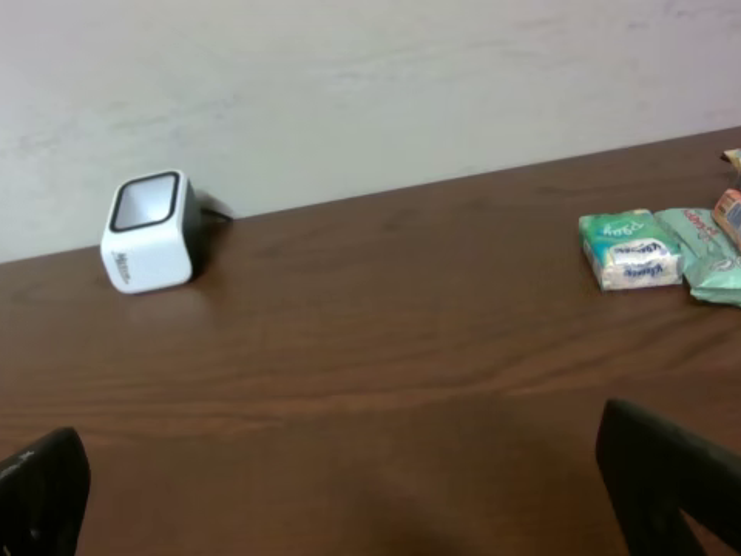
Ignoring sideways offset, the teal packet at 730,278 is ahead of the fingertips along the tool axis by 22.1 cm.
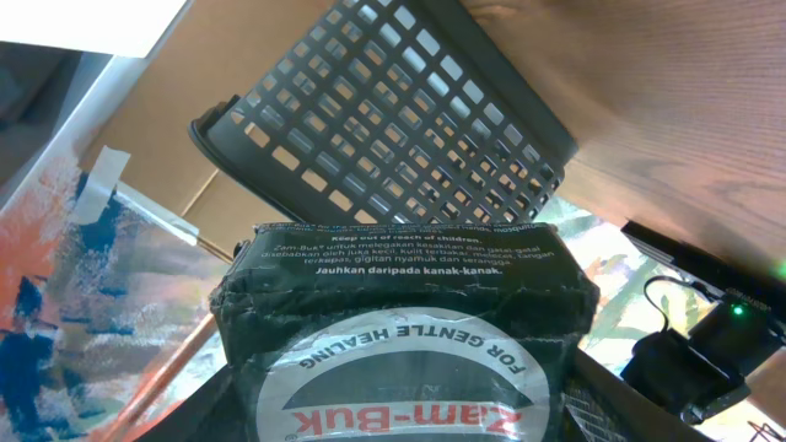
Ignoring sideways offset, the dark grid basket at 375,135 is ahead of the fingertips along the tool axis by 33.2 cm.
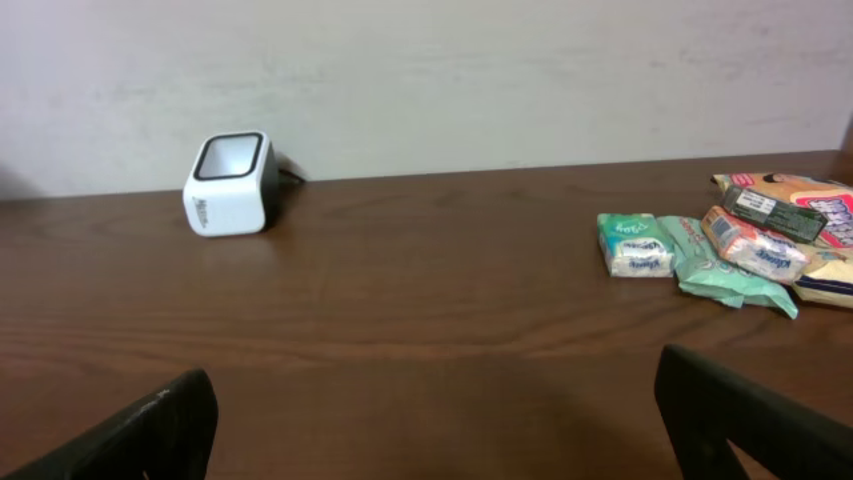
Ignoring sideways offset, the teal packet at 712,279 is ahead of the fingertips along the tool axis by 23.0 cm.
